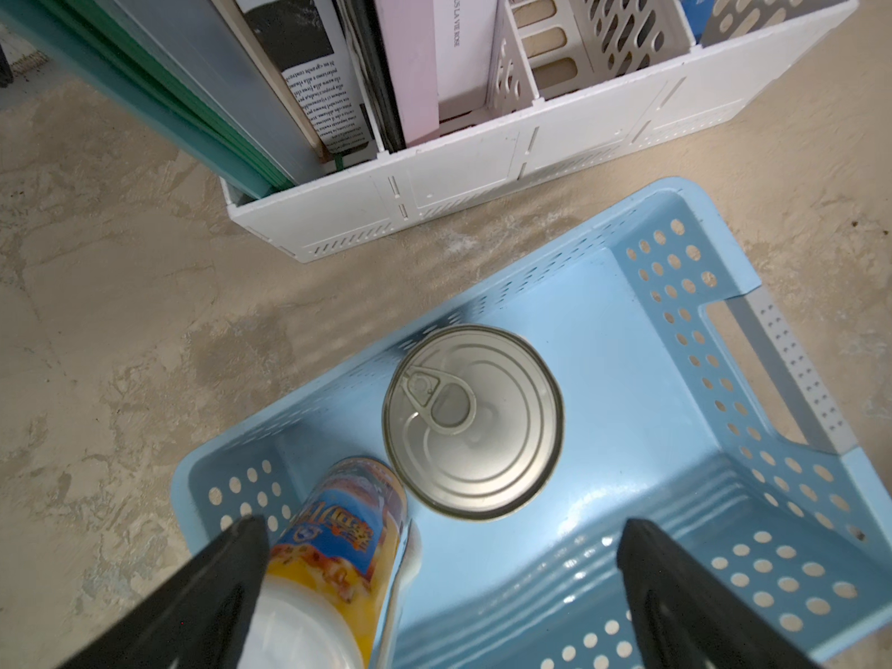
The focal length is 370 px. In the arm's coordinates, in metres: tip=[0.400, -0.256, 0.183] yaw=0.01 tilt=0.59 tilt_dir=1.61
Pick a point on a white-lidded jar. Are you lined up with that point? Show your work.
White-lidded jar: at (347, 521)
Going straight down, the gripper lands at: (452, 480)
Error right in the picture ≈ -0.048 m
Error up in the picture ≈ -0.024 m
Picture right, in the arm's axes = (cos(yaw), sin(yaw)) = (cos(0.01), sin(0.01)) = (1.000, 0.010)
Picture up, in the arm's axes = (-sin(yaw), cos(yaw)) = (-0.010, 1.000)
Move = error right × picture right + error up × picture up = -0.048 × (1.000, 0.010) + (-0.024) × (-0.010, 1.000) = (-0.048, -0.024) m
Goal = tip + move = (0.400, -0.256) + (-0.048, -0.024) = (0.352, -0.280) m
Length of the move = √((-0.048)² + (-0.024)²) = 0.054 m
Lined up (within 0.02 m)? 0.054 ≥ 0.02, so no
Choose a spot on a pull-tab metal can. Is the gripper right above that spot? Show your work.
Pull-tab metal can: at (470, 419)
Going straight down, the gripper lands at: (452, 480)
Error right in the picture ≈ 0.007 m
Error up in the picture ≈ 0.022 m
Picture right, in the arm's axes = (cos(yaw), sin(yaw)) = (cos(0.01), sin(0.01)) = (1.000, 0.010)
Picture up, in the arm's axes = (-sin(yaw), cos(yaw)) = (-0.010, 1.000)
Move = error right × picture right + error up × picture up = 0.007 × (1.000, 0.010) + 0.022 × (-0.010, 1.000) = (0.007, 0.022) m
Goal = tip + move = (0.400, -0.256) + (0.007, 0.022) = (0.407, -0.234) m
Length of the move = √(0.007² + 0.022²) = 0.023 m
Lined up (within 0.02 m)? 0.023 ≥ 0.02, so no
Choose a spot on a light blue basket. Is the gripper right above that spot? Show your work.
Light blue basket: at (787, 377)
Going straight down, the gripper lands at: (452, 480)
Error right in the picture ≈ 0.158 m
Error up in the picture ≈ 0.035 m
Picture right, in the arm's axes = (cos(yaw), sin(yaw)) = (cos(0.01), sin(0.01)) = (1.000, 0.010)
Picture up, in the arm's axes = (-sin(yaw), cos(yaw)) = (-0.010, 1.000)
Move = error right × picture right + error up × picture up = 0.158 × (1.000, 0.010) + 0.035 × (-0.010, 1.000) = (0.158, 0.037) m
Goal = tip + move = (0.400, -0.256) + (0.158, 0.037) = (0.558, -0.219) m
Length of the move = √(0.158² + 0.037²) = 0.162 m
Lined up (within 0.02 m)? 0.162 ≥ 0.02, so no
